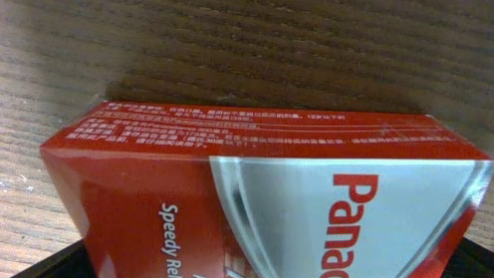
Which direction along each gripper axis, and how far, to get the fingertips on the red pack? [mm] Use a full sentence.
Reaching the red pack means the fingers travel 3 mm to the left, 33 mm up and 23 mm back.

